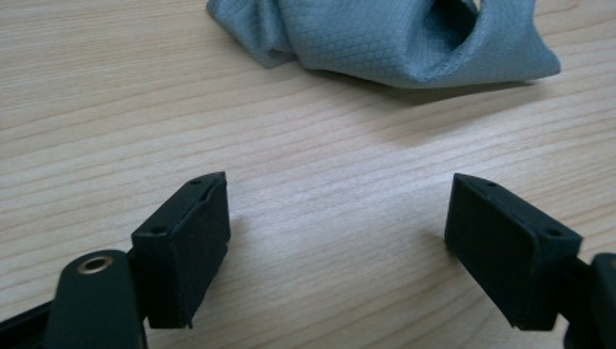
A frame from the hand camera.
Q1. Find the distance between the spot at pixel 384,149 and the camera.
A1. 122 mm

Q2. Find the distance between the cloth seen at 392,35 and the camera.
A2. 108 mm

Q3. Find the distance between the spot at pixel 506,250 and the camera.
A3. 68 mm

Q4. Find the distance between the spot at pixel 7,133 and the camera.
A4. 123 mm

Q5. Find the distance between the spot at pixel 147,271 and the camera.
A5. 62 mm

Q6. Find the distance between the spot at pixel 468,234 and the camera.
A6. 81 mm

